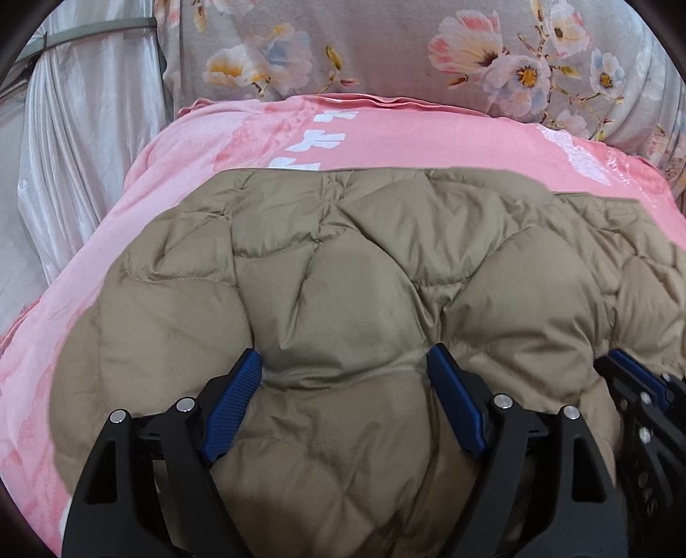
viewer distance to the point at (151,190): 38.0 centimetres
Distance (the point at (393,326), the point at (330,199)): 8.6 centimetres
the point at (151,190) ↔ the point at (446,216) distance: 50.3 centimetres
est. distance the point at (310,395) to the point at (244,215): 11.2 centimetres
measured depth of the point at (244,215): 15.2 centimetres
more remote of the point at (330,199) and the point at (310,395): The point at (330,199)
